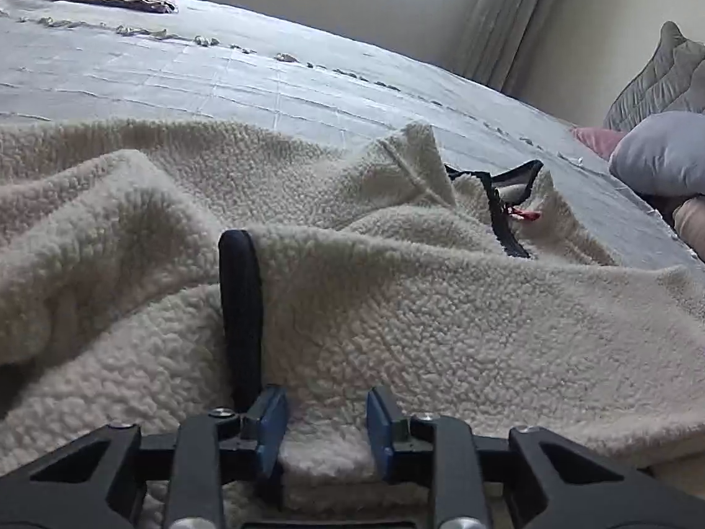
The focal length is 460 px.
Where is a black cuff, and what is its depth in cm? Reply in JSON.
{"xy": [242, 319], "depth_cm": 14.9}
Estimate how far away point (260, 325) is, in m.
0.155
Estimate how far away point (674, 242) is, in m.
0.699
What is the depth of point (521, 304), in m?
0.232
